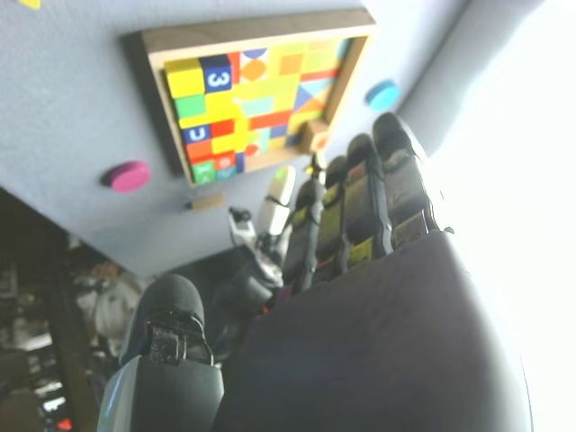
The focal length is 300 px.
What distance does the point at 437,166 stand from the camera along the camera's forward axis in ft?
2.061

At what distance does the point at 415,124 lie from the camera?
1.924ft
